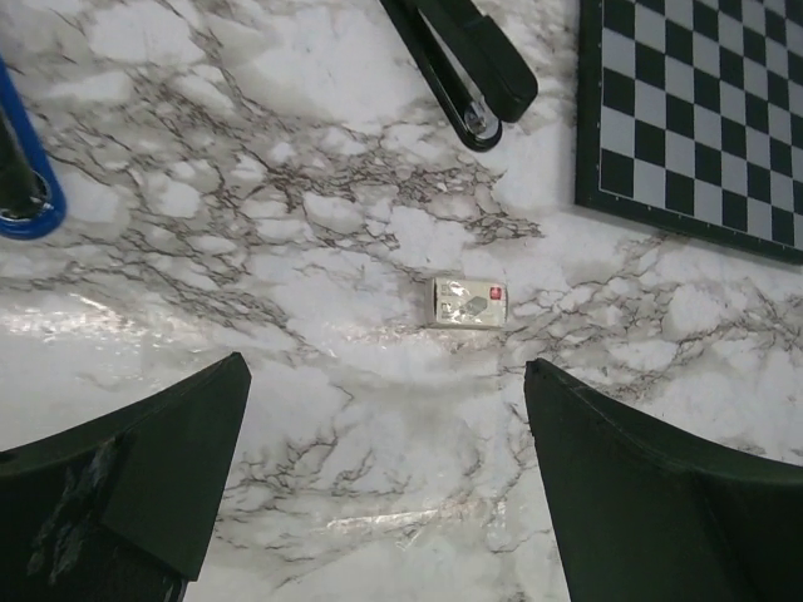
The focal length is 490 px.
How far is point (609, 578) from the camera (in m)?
0.088
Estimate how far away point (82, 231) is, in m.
0.258
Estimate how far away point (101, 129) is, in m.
0.267
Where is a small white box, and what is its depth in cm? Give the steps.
Position in the image: (461, 304)
Opposite edges: (466, 328), (469, 280)
Size in pixels = √((469 - 466)² + (328 - 280)²) = 48 px
True size ≈ 3.2 cm
Distance from the camera = focal length · true size / size in pixels = 490 · 3.2 / 48 = 32.7 cm
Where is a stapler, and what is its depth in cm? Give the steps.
Position in the image: (474, 43)
Opposite edges: (426, 79), (504, 35)
Size in pixels = √((504 - 426)² + (79 - 35)²) = 90 px
True size ≈ 6.1 cm
Distance from the camera = focal length · true size / size in pixels = 490 · 6.1 / 90 = 33.2 cm
